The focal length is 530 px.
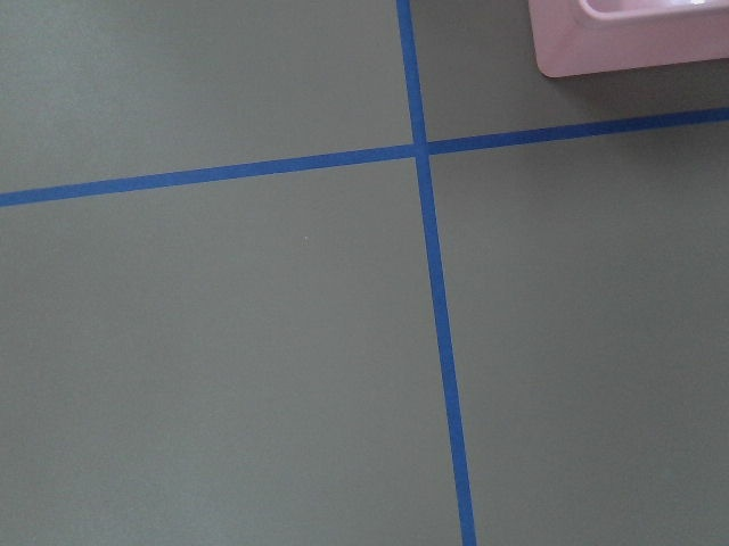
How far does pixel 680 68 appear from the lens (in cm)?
38.8

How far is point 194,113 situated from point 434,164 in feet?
0.59

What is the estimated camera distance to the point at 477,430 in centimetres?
38.0

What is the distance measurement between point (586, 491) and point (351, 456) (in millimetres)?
169

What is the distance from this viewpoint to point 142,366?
1.265 ft

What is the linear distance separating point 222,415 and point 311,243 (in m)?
0.14

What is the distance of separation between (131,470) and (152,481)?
0.056ft

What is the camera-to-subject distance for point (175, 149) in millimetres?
391

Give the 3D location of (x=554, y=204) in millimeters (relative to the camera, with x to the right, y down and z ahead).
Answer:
(138, -52, 386)

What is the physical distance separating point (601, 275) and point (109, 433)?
1.229ft

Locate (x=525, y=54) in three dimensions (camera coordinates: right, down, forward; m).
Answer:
(0.118, -0.164, 0.390)

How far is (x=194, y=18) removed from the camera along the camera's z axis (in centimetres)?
39.5

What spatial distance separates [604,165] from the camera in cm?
38.6

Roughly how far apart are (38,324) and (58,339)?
19 mm

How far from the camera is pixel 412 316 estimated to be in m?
0.38

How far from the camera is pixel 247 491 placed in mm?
381

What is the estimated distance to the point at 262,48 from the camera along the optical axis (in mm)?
393

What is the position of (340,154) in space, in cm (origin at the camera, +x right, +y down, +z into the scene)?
(-1.8, -9.0, 39.0)
